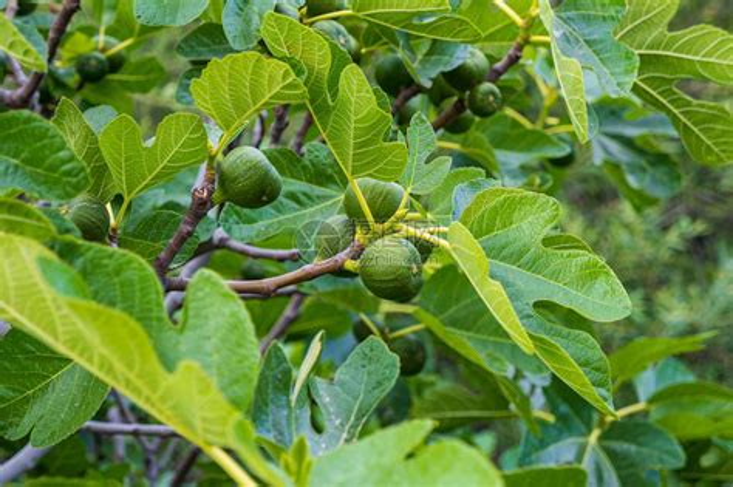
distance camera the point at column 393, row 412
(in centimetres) ~127.6 cm
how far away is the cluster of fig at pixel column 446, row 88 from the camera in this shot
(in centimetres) ~108.5 cm
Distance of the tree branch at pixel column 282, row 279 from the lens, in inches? ~32.7 in
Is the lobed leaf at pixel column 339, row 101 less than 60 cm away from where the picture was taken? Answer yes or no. No
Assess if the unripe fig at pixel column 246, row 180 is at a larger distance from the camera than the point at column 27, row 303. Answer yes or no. Yes
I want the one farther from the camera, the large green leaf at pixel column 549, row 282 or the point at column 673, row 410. The point at column 673, row 410
